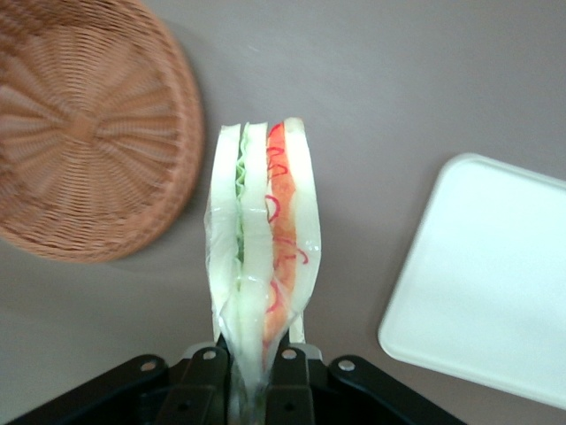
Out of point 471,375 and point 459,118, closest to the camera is point 459,118.
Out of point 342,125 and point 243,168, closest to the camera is point 243,168.
